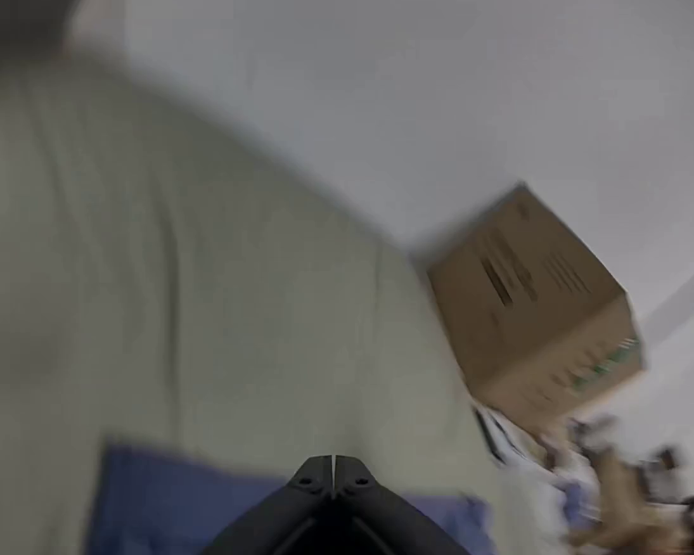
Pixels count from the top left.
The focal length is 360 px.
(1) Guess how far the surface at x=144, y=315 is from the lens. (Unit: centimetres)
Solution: 36.2 centimetres.
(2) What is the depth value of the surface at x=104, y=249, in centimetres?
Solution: 37.6 centimetres.
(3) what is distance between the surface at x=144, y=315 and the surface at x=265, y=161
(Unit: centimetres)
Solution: 66.5 centimetres.
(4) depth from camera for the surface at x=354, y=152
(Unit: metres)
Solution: 1.093 metres.
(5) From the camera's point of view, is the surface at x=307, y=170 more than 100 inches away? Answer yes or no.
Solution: No.
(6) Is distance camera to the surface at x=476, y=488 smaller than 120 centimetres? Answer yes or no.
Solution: Yes.
